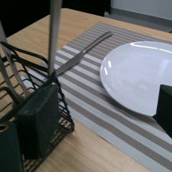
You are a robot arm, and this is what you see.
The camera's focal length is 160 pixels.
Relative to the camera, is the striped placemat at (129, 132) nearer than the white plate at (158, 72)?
Yes.

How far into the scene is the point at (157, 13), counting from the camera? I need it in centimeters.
157.6 centimeters.

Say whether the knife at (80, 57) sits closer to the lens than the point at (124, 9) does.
Yes.

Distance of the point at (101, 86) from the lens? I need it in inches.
11.9 inches.

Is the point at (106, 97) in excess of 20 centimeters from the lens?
Yes.

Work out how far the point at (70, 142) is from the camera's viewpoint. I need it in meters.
0.236 meters.

